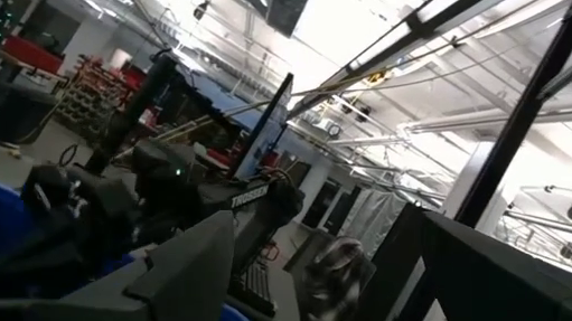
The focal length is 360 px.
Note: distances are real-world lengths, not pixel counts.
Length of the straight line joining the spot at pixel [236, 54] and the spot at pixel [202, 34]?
approx. 52.8 cm
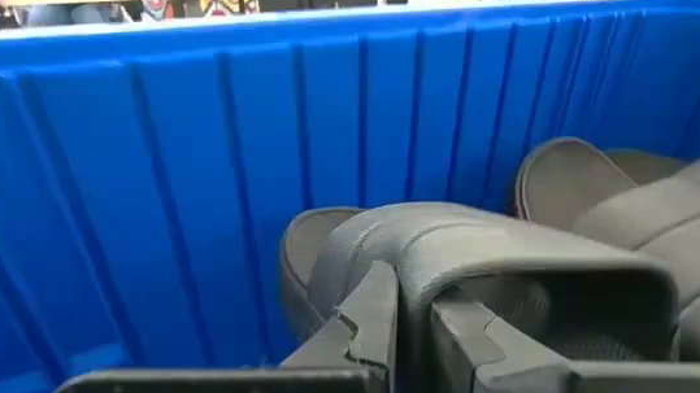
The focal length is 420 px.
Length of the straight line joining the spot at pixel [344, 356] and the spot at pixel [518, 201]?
approx. 18.2 cm
